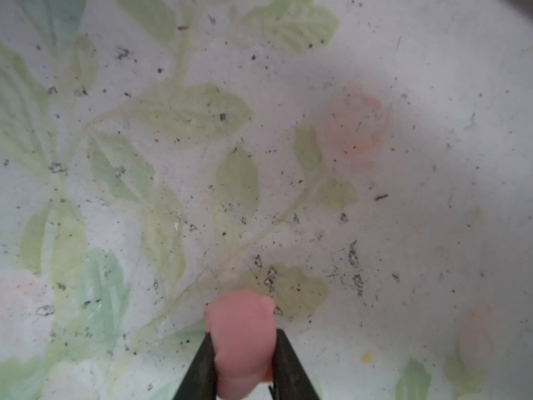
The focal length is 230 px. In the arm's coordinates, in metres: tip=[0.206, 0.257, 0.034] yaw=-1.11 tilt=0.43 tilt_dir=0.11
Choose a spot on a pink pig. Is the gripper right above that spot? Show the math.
Pink pig: at (241, 321)
Spot straight below the gripper: (241, 343)
Gap right in the image ≈ -0.001 m
Gap up in the image ≈ 0.014 m
Image right, in the arm's axes = (cos(yaw), sin(yaw)) = (cos(-1.11), sin(-1.11)) = (0.445, -0.896)
Image up, in the arm's axes = (-sin(yaw), cos(yaw)) = (0.896, 0.445)
Move = gap right × image right + gap up × image up = -0.001 × (0.445, -0.896) + 0.014 × (0.896, 0.445) = (0.012, 0.007) m
Goal = tip + move = (0.206, 0.257) + (0.012, 0.007) = (0.218, 0.264) m
Length of the move = √(0.012² + 0.007²) = 0.014 m
Lined up (within 0.02 m)? 0.014 < 0.02, so yes
